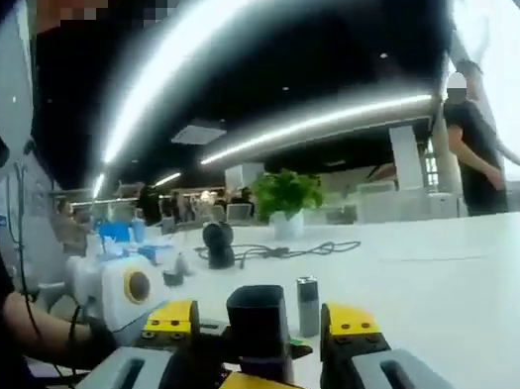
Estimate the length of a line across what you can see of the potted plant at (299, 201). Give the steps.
Real span ≈ 28.8 cm
Edges: (257, 210), (322, 197)
Span in the image = sqrt((322 - 257)^2 + (210 - 197)^2) = 66 px
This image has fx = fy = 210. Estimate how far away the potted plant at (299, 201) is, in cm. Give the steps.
Distance = focal length * real span / span in the image = 210 * 28.8 / 66 = 91.6 cm
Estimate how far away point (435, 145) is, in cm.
379.4
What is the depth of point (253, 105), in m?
3.20
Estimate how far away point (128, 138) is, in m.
3.29
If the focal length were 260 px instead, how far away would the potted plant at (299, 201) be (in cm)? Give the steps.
Distance = focal length * real span / span in the image = 260 * 28.8 / 66 = 113.5 cm
